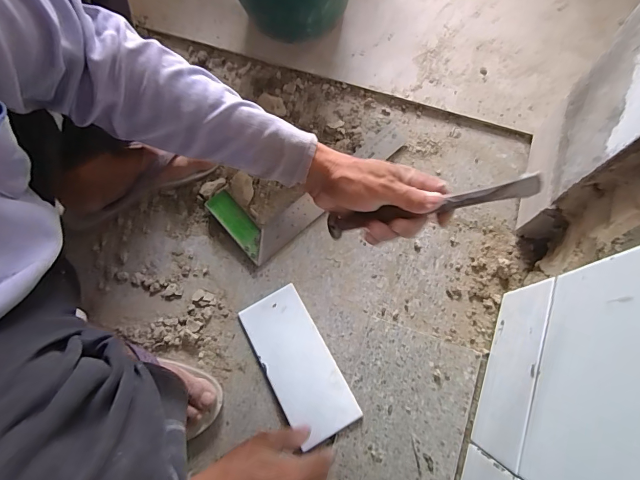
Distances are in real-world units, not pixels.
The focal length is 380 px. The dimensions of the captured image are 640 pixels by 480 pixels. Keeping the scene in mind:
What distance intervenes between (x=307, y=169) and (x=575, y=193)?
286 mm

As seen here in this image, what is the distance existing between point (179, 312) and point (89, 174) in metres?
0.22

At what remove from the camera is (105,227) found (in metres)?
0.59

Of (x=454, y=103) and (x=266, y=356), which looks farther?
(x=454, y=103)

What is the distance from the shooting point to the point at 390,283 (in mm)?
540

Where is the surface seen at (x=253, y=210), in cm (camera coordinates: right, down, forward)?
(-9.8, -4.5, 57.9)

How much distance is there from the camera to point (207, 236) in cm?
58.2

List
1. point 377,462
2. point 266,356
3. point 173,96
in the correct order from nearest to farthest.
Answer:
point 173,96 < point 377,462 < point 266,356

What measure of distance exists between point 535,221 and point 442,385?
0.802ft

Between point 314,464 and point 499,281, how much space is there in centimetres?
33.4

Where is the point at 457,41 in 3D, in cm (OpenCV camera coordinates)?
(23.0, -33.2, 62.5)

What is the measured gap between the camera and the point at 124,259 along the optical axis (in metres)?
0.58

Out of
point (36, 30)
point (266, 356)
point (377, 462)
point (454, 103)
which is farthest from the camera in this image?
point (454, 103)

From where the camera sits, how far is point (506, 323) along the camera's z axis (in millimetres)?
486

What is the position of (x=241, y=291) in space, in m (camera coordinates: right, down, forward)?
(-0.111, 0.074, 0.555)

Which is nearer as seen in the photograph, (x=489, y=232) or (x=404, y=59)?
(x=489, y=232)

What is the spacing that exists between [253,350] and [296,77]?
437 mm

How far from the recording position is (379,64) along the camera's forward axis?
627mm

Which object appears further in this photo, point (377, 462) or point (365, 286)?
point (365, 286)

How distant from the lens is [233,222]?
570 millimetres

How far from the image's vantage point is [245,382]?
517mm

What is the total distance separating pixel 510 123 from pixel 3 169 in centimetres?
61.2

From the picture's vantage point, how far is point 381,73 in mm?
619
